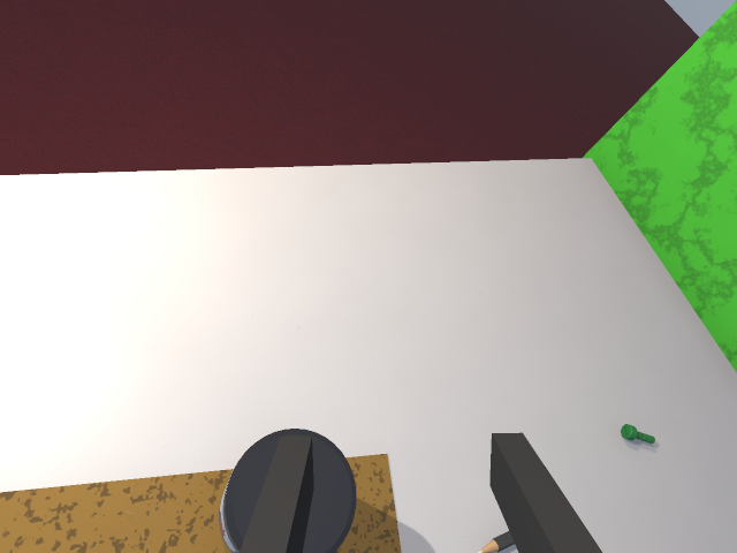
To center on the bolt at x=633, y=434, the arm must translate right.
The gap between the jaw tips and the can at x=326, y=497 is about 14 centimeters.
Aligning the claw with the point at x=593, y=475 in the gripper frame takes 21 centimeters right and 19 centimeters down.
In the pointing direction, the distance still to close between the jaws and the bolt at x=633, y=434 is 30 centimeters.
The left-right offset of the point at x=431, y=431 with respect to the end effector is 5 centimeters right.
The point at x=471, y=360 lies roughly 34 centimeters from the fingertips.
